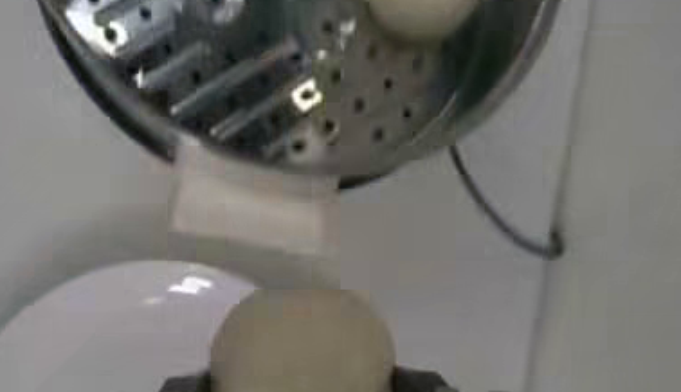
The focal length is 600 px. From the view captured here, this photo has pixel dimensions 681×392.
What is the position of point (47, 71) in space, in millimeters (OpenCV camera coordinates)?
(-238, -101, 472)

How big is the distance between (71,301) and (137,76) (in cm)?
19.7

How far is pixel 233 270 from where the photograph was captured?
496mm

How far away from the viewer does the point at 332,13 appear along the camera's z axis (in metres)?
0.387

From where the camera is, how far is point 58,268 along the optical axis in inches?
17.90

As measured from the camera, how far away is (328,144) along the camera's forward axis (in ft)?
1.230

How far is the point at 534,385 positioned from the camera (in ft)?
1.844

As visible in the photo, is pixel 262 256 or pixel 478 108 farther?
pixel 262 256

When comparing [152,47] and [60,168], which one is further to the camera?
[60,168]

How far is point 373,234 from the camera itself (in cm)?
53.7

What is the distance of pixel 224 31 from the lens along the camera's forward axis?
0.363 metres

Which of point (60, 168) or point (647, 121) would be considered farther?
point (647, 121)

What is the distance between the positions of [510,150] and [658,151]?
0.395 ft

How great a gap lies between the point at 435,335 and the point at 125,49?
359 mm

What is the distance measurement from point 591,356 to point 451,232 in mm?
166

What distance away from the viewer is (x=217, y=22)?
1.188 feet

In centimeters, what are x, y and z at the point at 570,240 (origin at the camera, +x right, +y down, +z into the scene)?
(21.6, 4.3, 58.2)

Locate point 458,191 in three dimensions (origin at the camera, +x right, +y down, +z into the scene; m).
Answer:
(0.108, -0.003, 0.566)

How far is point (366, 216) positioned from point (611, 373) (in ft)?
0.809

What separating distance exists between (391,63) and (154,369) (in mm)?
297

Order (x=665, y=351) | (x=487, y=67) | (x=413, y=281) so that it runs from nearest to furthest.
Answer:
(x=487, y=67) < (x=665, y=351) < (x=413, y=281)

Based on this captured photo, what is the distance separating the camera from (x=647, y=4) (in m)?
0.602

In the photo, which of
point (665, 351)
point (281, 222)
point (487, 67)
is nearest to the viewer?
point (281, 222)
